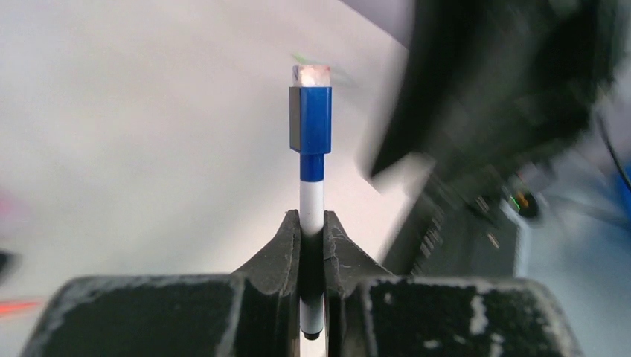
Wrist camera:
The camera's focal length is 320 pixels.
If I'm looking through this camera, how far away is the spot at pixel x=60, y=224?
25.1 centimetres
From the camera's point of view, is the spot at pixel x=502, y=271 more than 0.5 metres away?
Nope
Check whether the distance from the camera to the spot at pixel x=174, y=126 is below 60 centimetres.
Yep
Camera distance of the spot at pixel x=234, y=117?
38.7 centimetres
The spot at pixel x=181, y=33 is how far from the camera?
44.5 centimetres
